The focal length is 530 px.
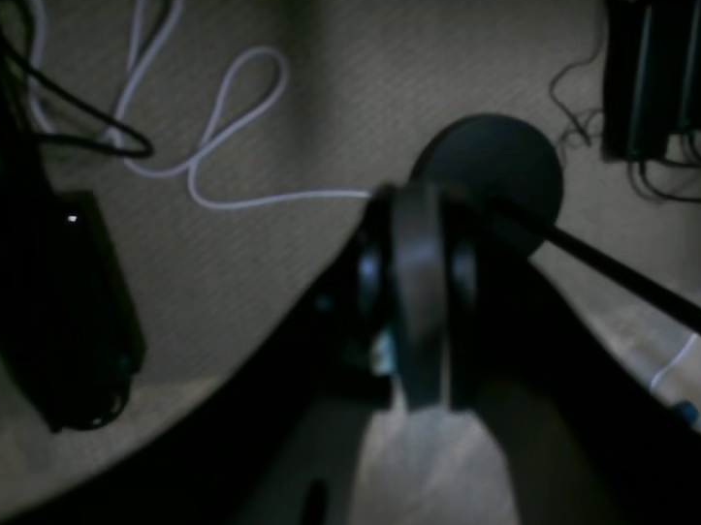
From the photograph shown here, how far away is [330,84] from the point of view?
1.123ft

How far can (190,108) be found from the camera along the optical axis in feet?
1.09

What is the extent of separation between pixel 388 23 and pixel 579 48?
0.476 feet

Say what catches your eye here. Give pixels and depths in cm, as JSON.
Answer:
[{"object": "beige carpeted floor", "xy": [396, 22], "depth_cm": 33.6}, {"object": "round dark disc", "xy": [492, 158], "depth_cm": 37.2}]

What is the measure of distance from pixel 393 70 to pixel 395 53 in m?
0.01

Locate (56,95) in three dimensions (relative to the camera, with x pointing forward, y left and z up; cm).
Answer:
(31.9, 15.7, 9.1)

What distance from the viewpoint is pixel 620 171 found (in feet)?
1.34

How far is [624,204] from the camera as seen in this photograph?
42.3 cm

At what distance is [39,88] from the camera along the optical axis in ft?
1.04

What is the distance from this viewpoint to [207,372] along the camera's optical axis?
0.40 metres

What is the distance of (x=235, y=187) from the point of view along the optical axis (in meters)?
0.35

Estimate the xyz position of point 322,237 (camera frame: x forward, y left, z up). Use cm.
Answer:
(37.9, 1.8, 1.7)

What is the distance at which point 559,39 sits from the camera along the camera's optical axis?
360mm

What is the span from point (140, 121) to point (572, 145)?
0.979 feet

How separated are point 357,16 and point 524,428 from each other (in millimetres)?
311
